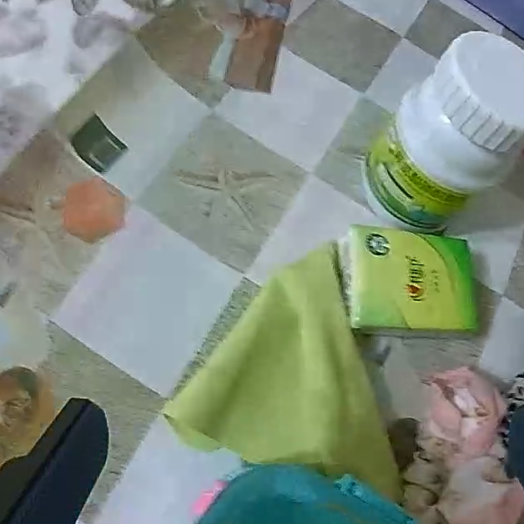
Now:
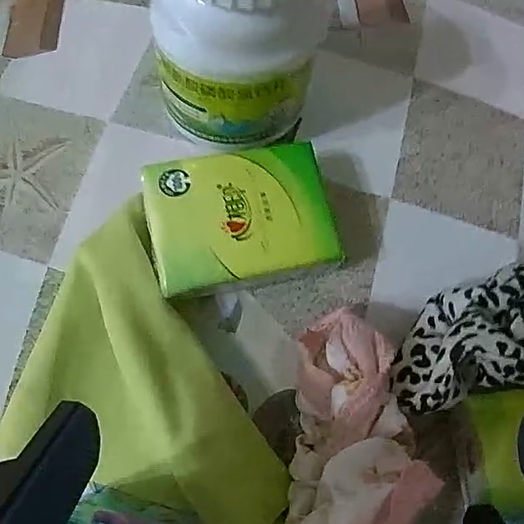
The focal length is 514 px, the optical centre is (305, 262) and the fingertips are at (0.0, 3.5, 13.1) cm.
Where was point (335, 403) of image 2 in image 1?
[465, 429]
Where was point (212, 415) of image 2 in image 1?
[368, 423]
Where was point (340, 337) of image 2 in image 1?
[467, 386]
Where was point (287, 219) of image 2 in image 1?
[447, 294]
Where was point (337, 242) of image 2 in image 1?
[475, 319]
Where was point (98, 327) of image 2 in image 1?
[289, 336]
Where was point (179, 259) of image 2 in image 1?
[371, 303]
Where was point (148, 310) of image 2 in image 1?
[338, 334]
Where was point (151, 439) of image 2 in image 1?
[320, 431]
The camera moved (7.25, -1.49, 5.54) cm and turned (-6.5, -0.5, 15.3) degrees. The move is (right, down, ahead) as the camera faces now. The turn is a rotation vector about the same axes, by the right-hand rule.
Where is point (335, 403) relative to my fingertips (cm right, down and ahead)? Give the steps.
Same point in image 1: (465, 429)
Lens distortion: too large to triangulate
Estimated depth: about 14.5 cm
Right of the camera = (x - centre x) * depth / focal length = (335 - 305) * 14.5 / 514 = 0.8 cm
Down from the camera = (y - centre y) * depth / focal length = (403 - 262) * 14.5 / 514 = 4.0 cm
From the fingertips = (right, down, depth) - fingertips = (0.8, 4.0, 14.5) - (0.0, 3.5, 13.1) = (0.8, 0.5, 1.4) cm
Would closing now pinch that exact spot? maybe
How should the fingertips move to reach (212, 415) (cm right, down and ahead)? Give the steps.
Same point in image 1: (368, 423)
Lens distortion: small
Corrected for the turn = (368, 423) rotated by (6.5, 0.5, -15.3) degrees = (402, 340)
Parallax in x = 402 - 212 = 190 px
Pixels from centre = 402 - 305 = 97 px
Depth = (focal length * move right - pixels from centre * move ahead) / parallax = (514 * 7.25 - 97 * 5.54) / 190 = (3726.5 - 537.38) / 190 = 3189.12 / 190 = 16.8 cm
Right of the camera: about -3.2 cm
Down from the camera: about 5.2 cm
From the fingertips = (right, down, depth) - fingertips = (-3.2, 5.2, 16.8) - (0.0, 3.5, 13.1) = (-3.2, 1.7, 3.7) cm
Would closing now pinch that exact spot? no
